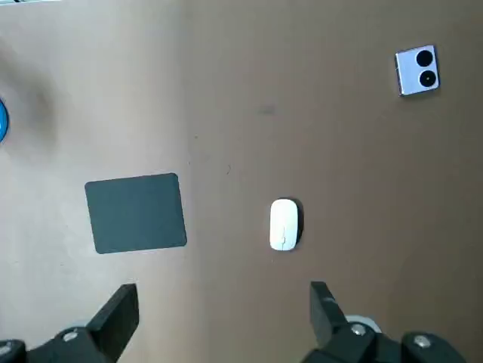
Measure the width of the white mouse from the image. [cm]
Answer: 5.7
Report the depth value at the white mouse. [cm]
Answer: 61.4
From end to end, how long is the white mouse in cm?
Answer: 10.9
